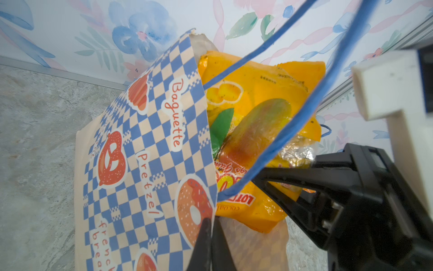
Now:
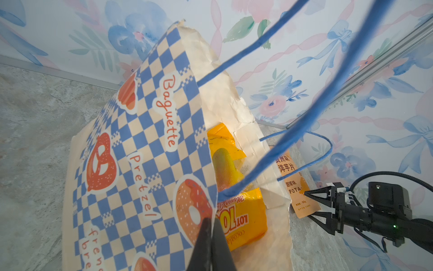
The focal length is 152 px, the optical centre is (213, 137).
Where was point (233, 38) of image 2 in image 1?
[236, 35]
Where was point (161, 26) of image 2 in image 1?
[164, 26]
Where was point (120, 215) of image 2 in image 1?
[126, 211]
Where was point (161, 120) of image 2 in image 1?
[168, 121]
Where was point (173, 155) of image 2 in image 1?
[178, 155]
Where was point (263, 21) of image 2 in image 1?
[267, 16]
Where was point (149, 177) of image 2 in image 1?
[154, 175]
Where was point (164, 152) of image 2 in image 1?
[169, 151]
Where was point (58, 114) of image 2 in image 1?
[66, 115]
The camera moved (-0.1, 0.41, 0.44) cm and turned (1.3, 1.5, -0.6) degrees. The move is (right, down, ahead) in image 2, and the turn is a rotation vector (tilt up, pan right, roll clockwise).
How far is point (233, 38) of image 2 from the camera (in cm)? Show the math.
Same point in image 1: (236, 35)
Lens distortion: small, but non-square pixels can throw off triangulation
Depth by eye: about 41.9 cm
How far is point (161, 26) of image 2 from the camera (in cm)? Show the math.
Same point in image 1: (164, 26)
Lens distortion: small, but non-square pixels can throw off triangulation
Depth by eye: about 35.9 cm
